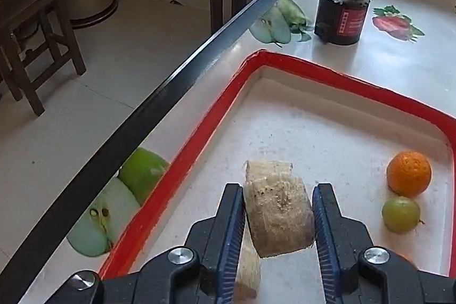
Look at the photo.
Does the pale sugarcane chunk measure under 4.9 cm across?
yes
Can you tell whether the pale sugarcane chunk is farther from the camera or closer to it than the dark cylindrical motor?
closer
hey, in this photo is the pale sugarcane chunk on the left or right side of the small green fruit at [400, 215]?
left
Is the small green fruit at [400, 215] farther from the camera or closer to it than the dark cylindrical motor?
closer
